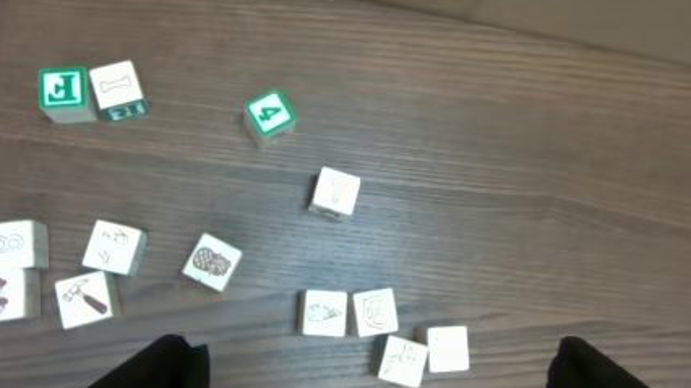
If the two vertical halves of the frame changed places, would the pale wooden cube at [88, 294] be found to the right of the centre line? Answer: yes
If the photo were read like a map with north at the top, which of the green-edged cube at [65, 104] or the pale wooden cube at [88, 294] would be further south? Answer: the pale wooden cube
